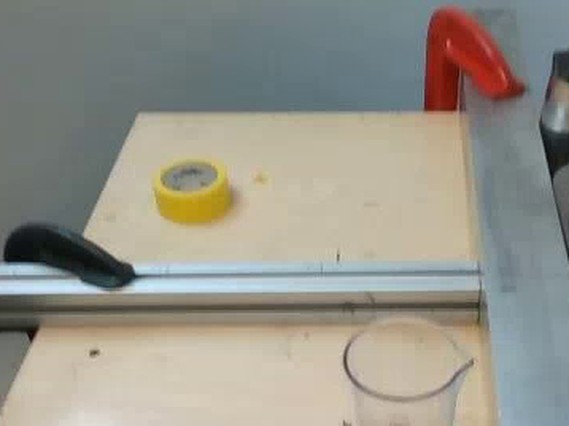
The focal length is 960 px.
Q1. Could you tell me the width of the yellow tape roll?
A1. 2.1 inches

